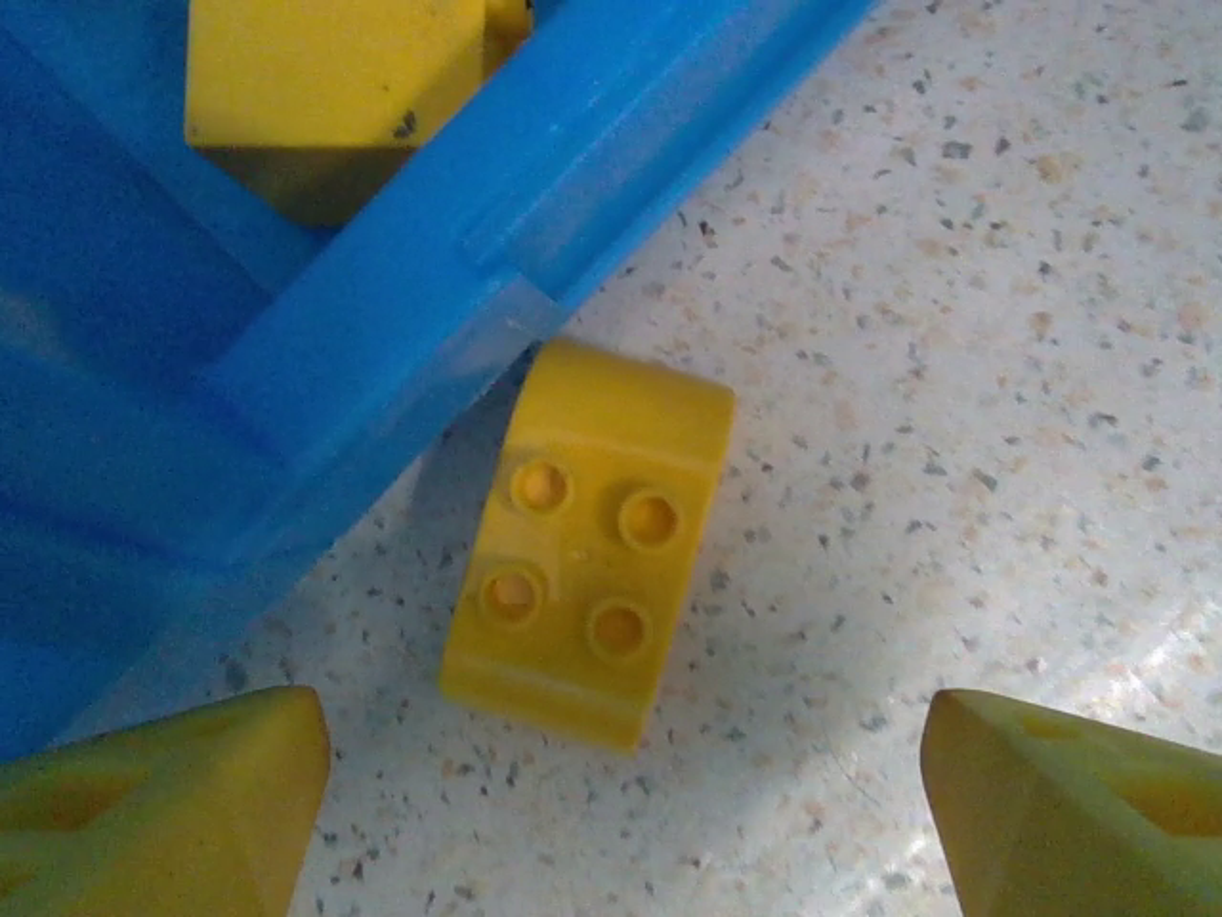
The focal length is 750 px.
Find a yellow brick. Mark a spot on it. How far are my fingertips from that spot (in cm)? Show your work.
Where the fingertips would meet: pixel (621, 730), depth ≈ 9.3 cm
Yellow brick: pixel (589, 545), depth ≈ 10.8 cm
Ahead = object depth − fingertip depth = 10.8 − 9.3 = 1.5 cm
Right of the fingertips ≈ -0.4 cm
Down from the fingertips ≈ -2.2 cm
Straight-line distance = √(ahead² + right² + down²) = √(1.5² + (-0.4)² + (-2.2)²) = 2.7 cm
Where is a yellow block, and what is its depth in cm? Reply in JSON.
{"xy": [327, 79], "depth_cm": 9.3}
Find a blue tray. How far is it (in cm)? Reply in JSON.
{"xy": [575, 172], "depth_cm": 7.3}
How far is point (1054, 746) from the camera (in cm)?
7.3
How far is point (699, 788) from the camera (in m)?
0.125
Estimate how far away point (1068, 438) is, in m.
0.124
